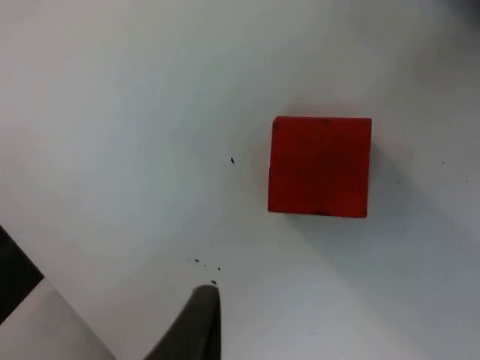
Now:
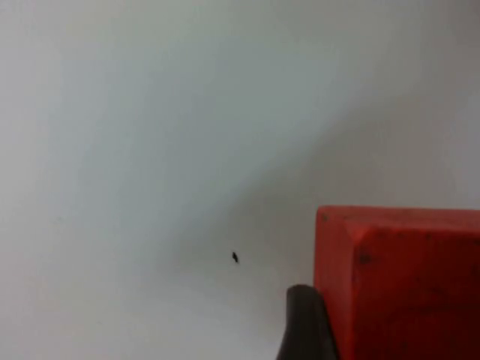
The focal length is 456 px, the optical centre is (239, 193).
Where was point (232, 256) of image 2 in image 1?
[230, 160]
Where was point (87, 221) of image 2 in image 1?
[156, 146]
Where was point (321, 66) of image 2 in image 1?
[273, 55]
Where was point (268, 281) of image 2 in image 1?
[251, 172]
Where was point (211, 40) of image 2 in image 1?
[216, 46]
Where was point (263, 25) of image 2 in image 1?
[242, 36]
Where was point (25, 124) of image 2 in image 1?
[123, 97]
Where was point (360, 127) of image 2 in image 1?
[295, 86]
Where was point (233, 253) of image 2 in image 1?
[231, 158]
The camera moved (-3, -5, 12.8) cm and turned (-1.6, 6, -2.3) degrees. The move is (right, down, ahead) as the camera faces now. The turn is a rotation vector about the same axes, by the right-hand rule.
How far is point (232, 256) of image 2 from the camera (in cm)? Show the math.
Same point in image 1: (230, 160)
Lens distortion: small
With the camera's turn undone = (230, 160) rotated by (1.6, -6, 2.3) degrees = (183, 146)
Parallax in y = 146 - 256 = -110 px
Pixels from centre = 146 - 193 = -47 px
Depth = (focal length * move down - pixels from centre * move ahead) / parallax = (456 * (-5) - (-47) * 12.8) / (-110) = (-2280 - (-601.6)) / (-110) = -1678.4 / (-110) = 15.3 cm
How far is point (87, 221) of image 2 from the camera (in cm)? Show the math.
Same point in image 1: (156, 146)
Lens distortion: small
With the camera's turn undone = (156, 146) rotated by (1.6, -6, 2.3) degrees = (107, 127)
Parallax in y = 127 - 221 = -94 px
Pixels from centre = 127 - 193 = -66 px
Depth = (focal length * move down - pixels from centre * move ahead) / parallax = (456 * (-5) - (-66) * 12.8) / (-94) = (-2280 - (-844.8)) / (-94) = -1435.2 / (-94) = 15.3 cm
